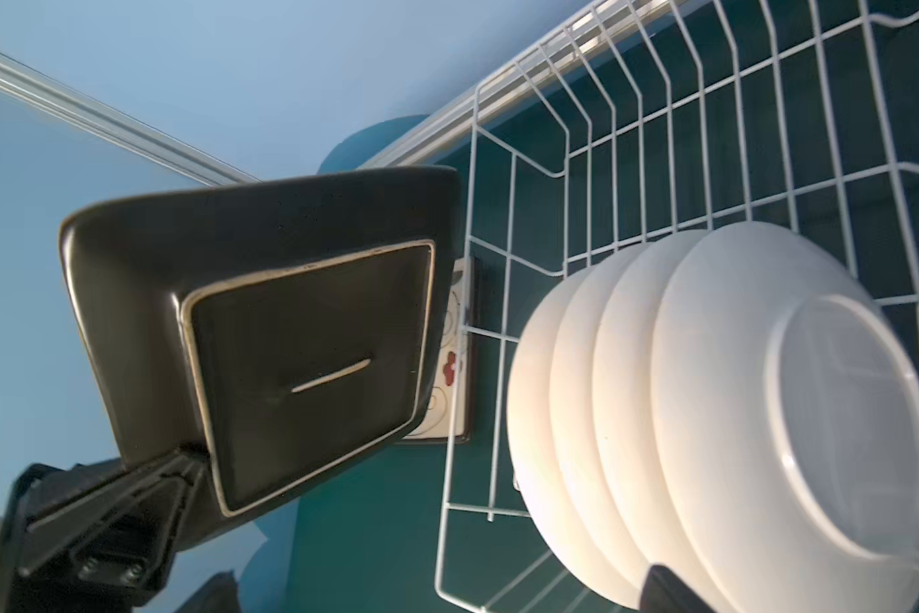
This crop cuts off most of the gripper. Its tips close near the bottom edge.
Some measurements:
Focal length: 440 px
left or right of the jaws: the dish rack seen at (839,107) right
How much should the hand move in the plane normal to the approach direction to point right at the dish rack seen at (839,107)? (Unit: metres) 0.296 metres right and 0.081 metres up
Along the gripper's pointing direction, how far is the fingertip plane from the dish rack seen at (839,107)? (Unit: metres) 0.285 metres
